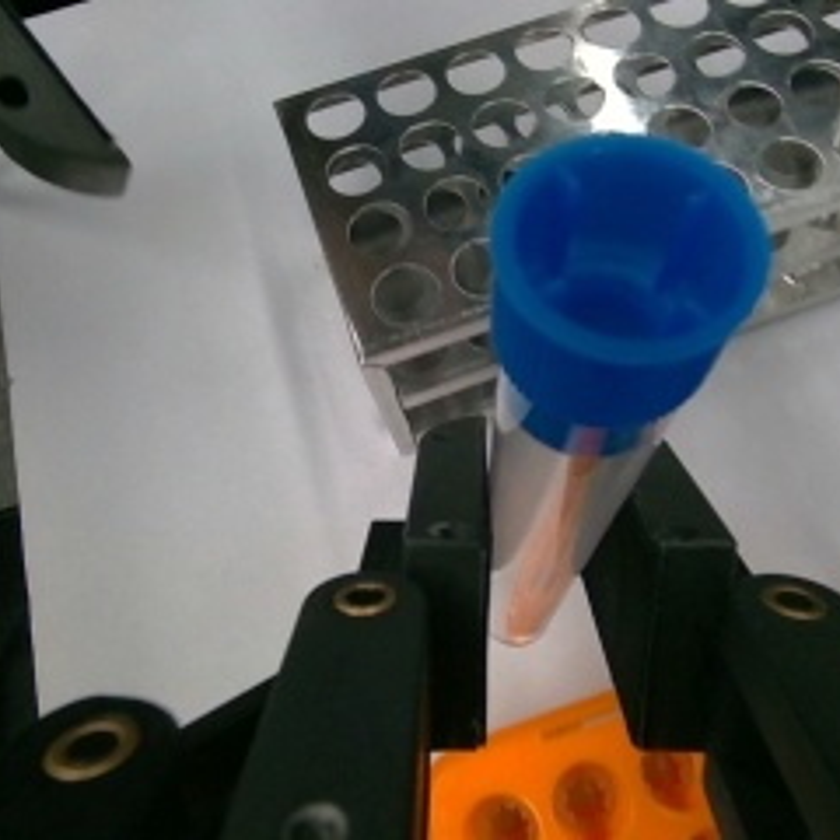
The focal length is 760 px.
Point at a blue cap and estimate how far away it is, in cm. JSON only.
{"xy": [624, 229], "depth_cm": 4.3}
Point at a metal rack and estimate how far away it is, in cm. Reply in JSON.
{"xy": [722, 75], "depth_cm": 23.3}
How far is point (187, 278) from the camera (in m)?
0.309
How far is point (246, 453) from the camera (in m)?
0.276
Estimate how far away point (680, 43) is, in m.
0.238
